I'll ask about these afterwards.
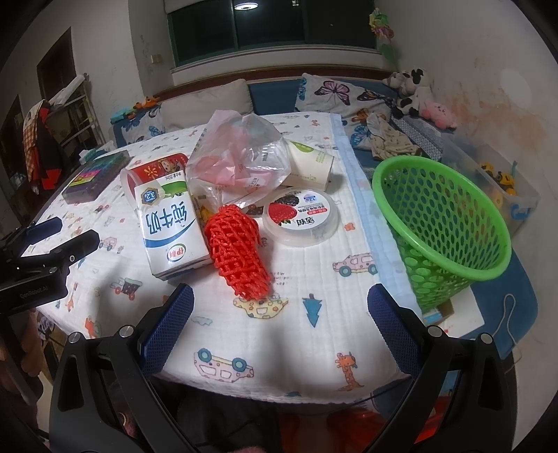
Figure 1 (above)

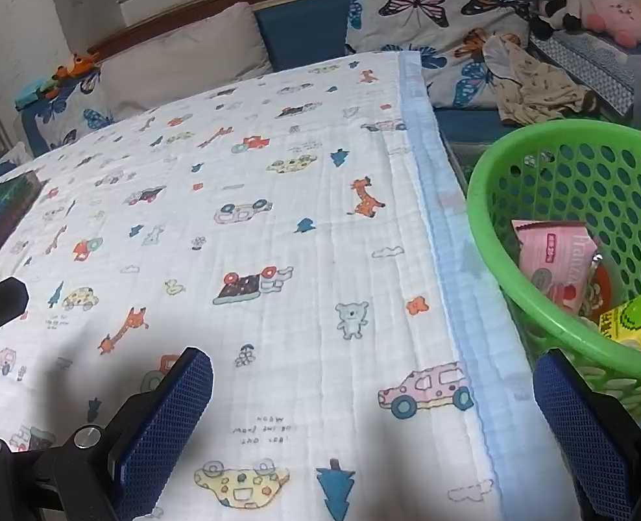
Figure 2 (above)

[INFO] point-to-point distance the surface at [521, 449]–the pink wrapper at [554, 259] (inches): 6.4
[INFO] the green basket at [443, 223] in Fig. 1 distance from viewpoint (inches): 14.7
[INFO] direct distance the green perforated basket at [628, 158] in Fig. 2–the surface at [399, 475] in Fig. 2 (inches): 13.8
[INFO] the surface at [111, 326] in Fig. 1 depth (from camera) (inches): 6.7
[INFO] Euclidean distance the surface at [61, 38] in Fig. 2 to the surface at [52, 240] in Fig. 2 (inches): 60.0
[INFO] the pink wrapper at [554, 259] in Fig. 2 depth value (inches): 10.2
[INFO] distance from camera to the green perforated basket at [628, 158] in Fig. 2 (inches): 11.5
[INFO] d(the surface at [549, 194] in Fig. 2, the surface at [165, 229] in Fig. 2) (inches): 14.5
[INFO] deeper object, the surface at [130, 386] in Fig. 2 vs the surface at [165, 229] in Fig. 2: surface at [165, 229] in Fig. 2
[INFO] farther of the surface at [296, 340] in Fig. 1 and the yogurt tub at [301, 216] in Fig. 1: yogurt tub at [301, 216] in Fig. 1
